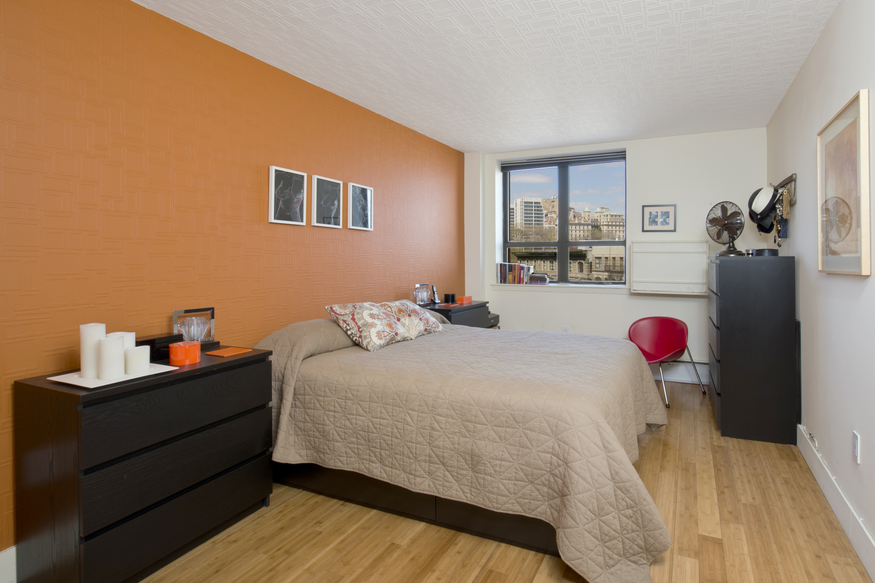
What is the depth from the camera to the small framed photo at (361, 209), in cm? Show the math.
Opposite edges: (359, 184), (359, 229)
True size across the line of sight ≈ 35.7 cm
Apparent size = 229 - 184 = 45 px
Focal length ≈ 440 px
Distance = focal length × true size / apparent size = 440 × 35.7 / 45 = 349.1 cm
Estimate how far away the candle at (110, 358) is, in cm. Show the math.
Opposite edges: (113, 334), (113, 381)
True size across the line of sight ≈ 18.4 cm
Apparent size = 381 - 334 = 47 px
Distance = focal length × true size / apparent size = 440 × 18.4 / 47 = 172.3 cm
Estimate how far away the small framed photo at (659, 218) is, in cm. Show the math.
Opposite edges: (642, 218), (676, 218)
True size across the line of sight ≈ 34.3 cm
Apparent size = 676 - 642 = 34 px
Distance = focal length × true size / apparent size = 440 × 34.3 / 34 = 443.9 cm
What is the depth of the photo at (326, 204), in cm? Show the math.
Opposite edges: (327, 177), (326, 227)
True size across the line of sight ≈ 36.2 cm
Apparent size = √((327 - 326)² + (227 - 177)²) = 50 px
Distance = focal length × true size / apparent size = 440 × 36.2 / 50 = 318.6 cm
